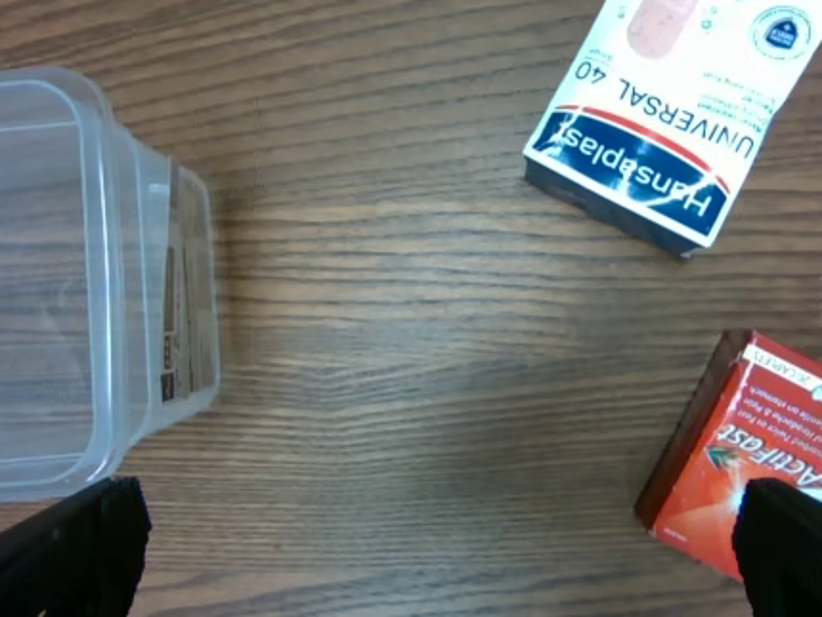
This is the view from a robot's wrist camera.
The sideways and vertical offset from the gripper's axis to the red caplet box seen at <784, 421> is 13.0 cm to the right and 6.9 cm down.
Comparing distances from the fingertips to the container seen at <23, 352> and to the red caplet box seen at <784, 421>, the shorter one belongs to the red caplet box.
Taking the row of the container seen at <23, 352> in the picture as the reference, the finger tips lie below it.
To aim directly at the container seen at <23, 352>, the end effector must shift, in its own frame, down.
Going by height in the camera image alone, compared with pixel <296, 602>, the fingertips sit higher.
